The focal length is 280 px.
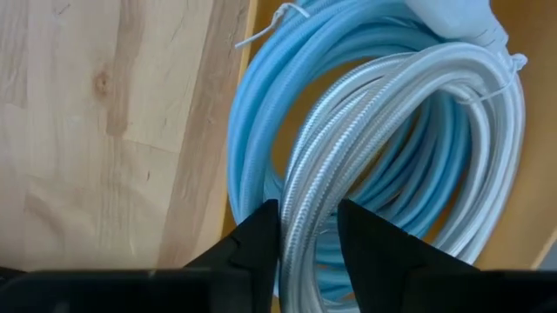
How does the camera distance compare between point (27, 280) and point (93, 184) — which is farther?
point (93, 184)

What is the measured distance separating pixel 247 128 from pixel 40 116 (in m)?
0.154

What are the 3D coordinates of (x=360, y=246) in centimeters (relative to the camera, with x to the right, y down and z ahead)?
(2.3, 2.5, 8.2)

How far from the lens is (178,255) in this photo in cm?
21.4

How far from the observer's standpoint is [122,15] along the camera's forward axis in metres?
0.155

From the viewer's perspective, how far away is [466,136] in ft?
0.419

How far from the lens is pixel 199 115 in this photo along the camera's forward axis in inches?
6.96

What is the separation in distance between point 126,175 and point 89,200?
3.5 cm

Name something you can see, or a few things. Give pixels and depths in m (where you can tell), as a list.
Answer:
- white cable [365,156]
- yellow bowl [252,26]: 0.159 m

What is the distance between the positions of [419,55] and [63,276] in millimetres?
110

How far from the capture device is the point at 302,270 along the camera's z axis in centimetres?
9.6

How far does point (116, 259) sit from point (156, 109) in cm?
12.4

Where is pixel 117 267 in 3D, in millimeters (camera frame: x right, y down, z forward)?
(-126, 83, 216)

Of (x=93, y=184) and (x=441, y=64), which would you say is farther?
(x=93, y=184)

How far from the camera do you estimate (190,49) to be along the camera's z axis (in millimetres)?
163

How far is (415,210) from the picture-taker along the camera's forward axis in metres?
0.134

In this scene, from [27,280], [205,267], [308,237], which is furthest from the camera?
[308,237]

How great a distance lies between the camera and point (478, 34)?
10.1cm
